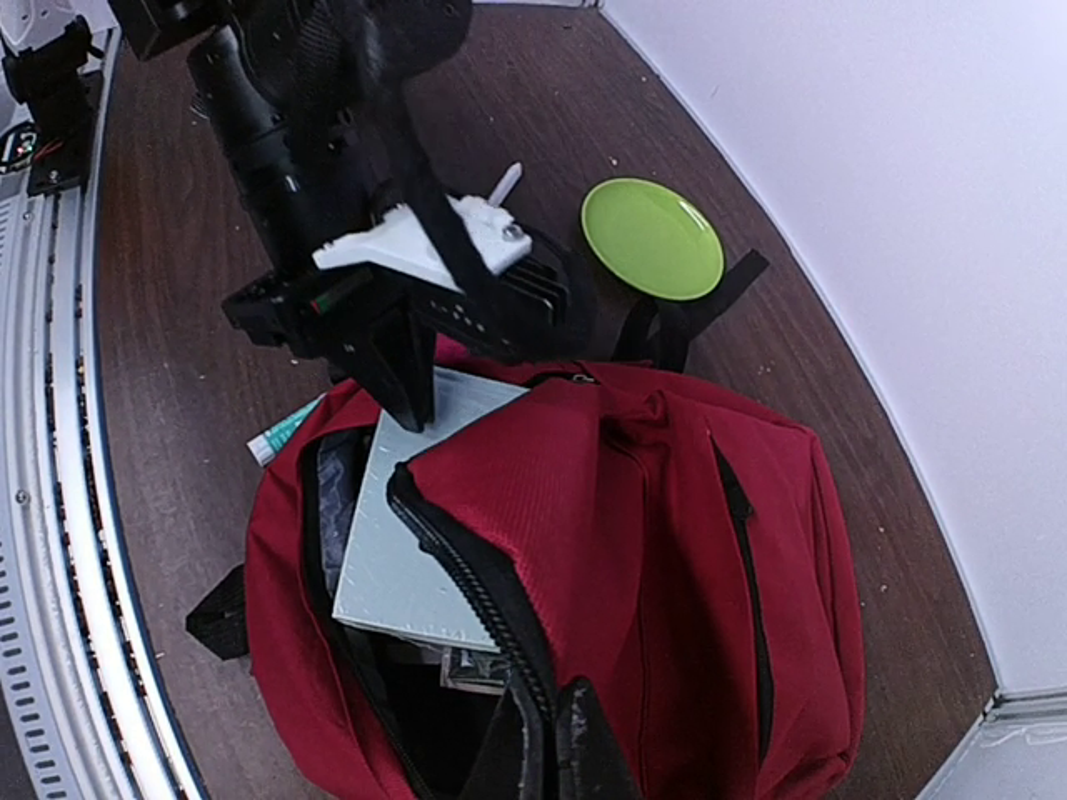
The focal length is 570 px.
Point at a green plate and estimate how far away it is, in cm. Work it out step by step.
Position in the image: (646, 232)
Edge pixels: (589, 196), (717, 281)
Apparent size = sqrt((717 - 589)^2 + (281 - 196)^2) = 154 px
Actual size ≈ 15.0 cm
Distance from the camera = focal length * actual size / apparent size = 570 * 15.0 / 154 = 55.5 cm
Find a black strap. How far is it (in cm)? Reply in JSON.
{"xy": [217, 624], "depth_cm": 28.6}
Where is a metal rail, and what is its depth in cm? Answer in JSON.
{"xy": [102, 699], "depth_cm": 25.2}
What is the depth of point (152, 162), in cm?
42.4
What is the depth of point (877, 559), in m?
0.466
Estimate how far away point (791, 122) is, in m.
0.577
